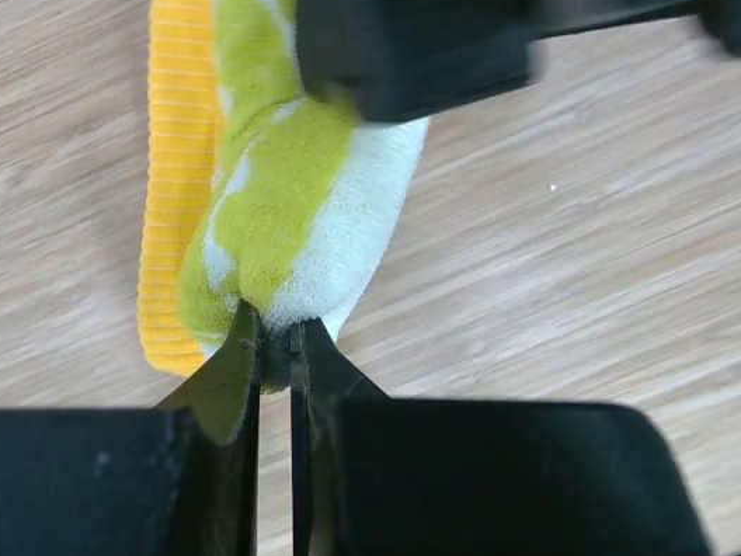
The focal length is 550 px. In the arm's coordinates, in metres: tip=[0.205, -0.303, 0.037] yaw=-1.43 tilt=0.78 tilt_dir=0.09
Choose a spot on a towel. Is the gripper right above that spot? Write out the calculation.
Towel: pixel (303, 181)
Where the gripper would land: (279, 299)
Offset right in the image ≈ 0.004 m
Offset up in the image ≈ 0.036 m
Image right, in the arm's axes = (cos(yaw), sin(yaw)) = (cos(-1.43), sin(-1.43)) = (0.140, -0.990)
Image up, in the arm's axes = (-sin(yaw), cos(yaw)) = (0.990, 0.140)
Move = offset right * image right + offset up * image up = 0.004 * (0.140, -0.990) + 0.036 * (0.990, 0.140) = (0.036, 0.001) m
New position = tip + move = (0.205, -0.303) + (0.036, 0.001) = (0.241, -0.302) m
Length of the move = sqrt(0.036^2 + 0.001^2) = 0.036 m
Lined up (within 0.02 m)? 0.036 >= 0.02, so no
